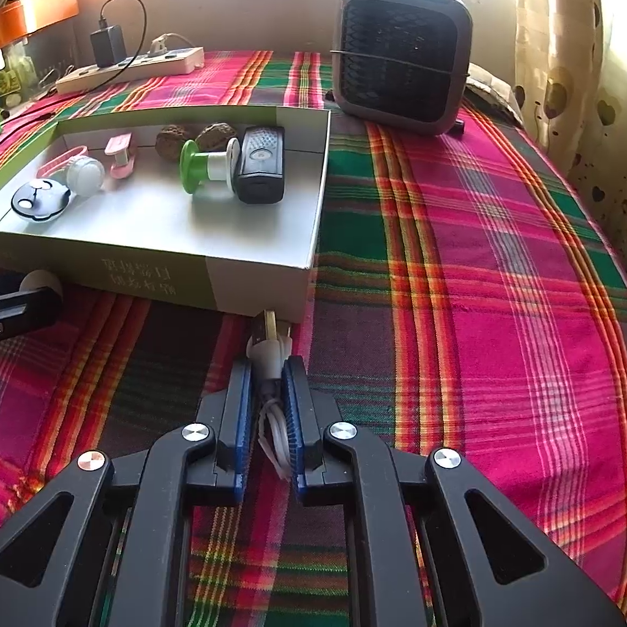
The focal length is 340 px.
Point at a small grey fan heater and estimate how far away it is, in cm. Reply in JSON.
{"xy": [402, 41], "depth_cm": 19.6}
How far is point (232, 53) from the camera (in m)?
0.46
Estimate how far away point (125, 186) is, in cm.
21.3
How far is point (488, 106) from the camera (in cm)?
33.2
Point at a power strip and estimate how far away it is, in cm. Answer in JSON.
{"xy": [181, 61], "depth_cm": 38.4}
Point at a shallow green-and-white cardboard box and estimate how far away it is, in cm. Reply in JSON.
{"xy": [252, 260], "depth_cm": 11.7}
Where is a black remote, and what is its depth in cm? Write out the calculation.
Position in the image: (258, 175)
Edges: (235, 165), (283, 165)
Size in the image = 283 - 235 = 48 px
Real size ≈ 2.6 cm
Depth = focal length * real size / size in the image = 340 * 2.6 / 48 = 18.4 cm
